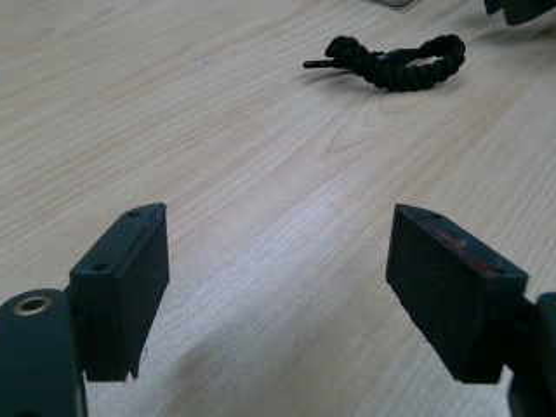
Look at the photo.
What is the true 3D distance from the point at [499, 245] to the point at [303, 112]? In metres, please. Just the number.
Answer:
0.118
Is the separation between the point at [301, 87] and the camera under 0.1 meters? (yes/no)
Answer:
No
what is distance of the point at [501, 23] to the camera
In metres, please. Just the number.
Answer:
0.316
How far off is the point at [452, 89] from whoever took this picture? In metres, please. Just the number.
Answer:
0.240
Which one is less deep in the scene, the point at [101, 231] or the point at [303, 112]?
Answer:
point at [101, 231]
